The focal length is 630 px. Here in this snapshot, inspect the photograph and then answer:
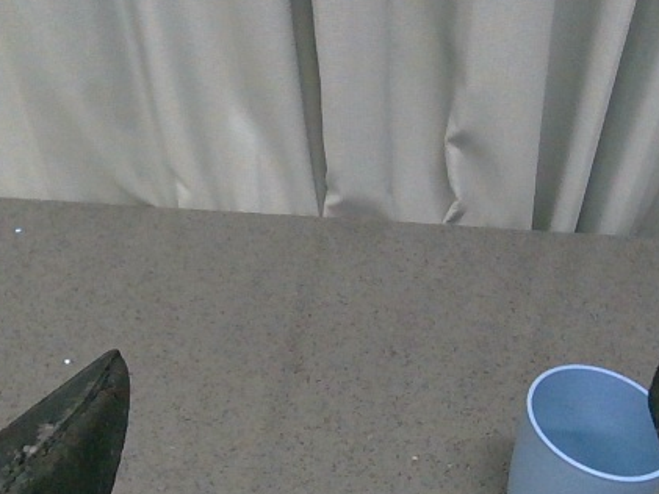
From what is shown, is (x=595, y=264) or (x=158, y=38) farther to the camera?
(x=595, y=264)

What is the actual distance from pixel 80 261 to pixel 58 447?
566 millimetres

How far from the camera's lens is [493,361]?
0.516 metres

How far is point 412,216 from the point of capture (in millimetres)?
703

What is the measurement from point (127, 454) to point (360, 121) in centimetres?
37.4

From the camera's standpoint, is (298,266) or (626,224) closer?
(298,266)

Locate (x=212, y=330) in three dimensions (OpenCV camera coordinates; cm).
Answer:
(-9.9, 7.1, 52.9)

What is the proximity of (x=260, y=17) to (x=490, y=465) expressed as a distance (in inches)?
16.76

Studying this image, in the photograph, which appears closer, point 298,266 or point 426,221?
point 298,266

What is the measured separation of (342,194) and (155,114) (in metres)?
0.207

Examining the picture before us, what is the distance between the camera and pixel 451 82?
24.11 inches

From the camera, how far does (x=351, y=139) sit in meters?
0.630

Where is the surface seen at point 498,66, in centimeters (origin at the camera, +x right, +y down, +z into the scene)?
(15.8, -16.9, 58.6)

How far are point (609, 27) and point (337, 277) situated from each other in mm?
346

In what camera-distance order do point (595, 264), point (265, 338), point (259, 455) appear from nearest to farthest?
point (259, 455), point (265, 338), point (595, 264)

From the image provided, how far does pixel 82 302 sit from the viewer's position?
0.547 metres

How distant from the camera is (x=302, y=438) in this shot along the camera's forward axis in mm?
436

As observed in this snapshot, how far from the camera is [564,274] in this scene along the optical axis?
0.640 m

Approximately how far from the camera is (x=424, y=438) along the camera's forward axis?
1.448 feet

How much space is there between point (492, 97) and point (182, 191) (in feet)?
1.101

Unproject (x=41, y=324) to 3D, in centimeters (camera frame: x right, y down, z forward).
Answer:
(-24.1, 6.5, 52.0)

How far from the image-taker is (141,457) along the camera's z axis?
1.362 ft

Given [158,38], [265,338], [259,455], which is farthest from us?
[158,38]
